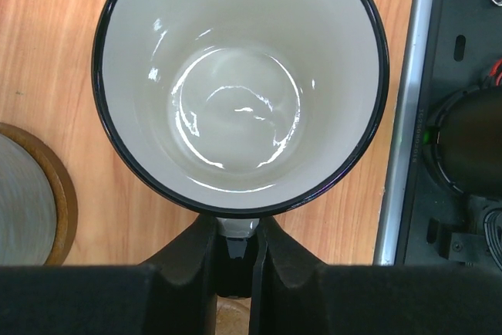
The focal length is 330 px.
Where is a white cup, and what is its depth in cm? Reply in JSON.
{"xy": [240, 64], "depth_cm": 12.9}
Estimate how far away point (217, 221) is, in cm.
11.0
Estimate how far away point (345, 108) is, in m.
0.110
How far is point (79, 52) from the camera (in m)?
0.197
